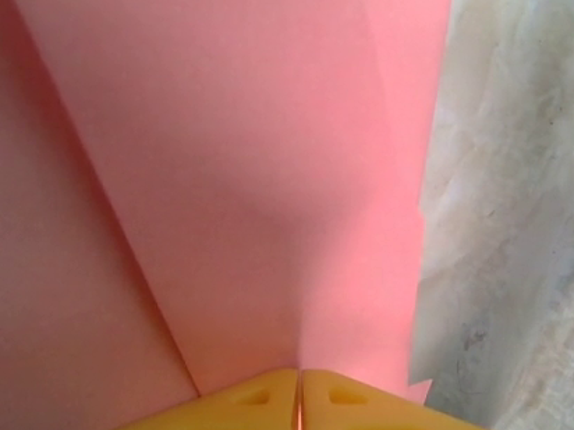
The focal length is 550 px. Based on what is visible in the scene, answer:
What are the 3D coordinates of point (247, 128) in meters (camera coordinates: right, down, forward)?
(-0.005, -0.011, 0.067)

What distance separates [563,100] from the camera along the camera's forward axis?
14.9 centimetres

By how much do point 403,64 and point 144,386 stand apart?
0.198 ft

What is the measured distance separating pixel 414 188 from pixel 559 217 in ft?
0.35

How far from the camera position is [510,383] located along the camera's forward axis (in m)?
0.21

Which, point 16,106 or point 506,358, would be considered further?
point 506,358

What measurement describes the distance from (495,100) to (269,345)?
0.07 m

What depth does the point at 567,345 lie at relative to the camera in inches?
10.66

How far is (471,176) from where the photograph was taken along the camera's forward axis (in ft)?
0.40

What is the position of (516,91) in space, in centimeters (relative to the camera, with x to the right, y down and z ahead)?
(5.3, -2.9, 12.4)

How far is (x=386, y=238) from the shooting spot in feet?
0.33

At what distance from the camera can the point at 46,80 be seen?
48mm

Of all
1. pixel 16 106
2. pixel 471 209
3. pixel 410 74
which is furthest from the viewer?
pixel 471 209

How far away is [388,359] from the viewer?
119 mm

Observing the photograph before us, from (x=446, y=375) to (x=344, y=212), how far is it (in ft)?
0.29

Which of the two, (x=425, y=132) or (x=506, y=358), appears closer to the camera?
(x=425, y=132)

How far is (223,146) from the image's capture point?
0.215 feet

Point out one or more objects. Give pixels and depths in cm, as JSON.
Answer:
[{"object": "paper", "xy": [248, 134], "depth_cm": 6.8}]
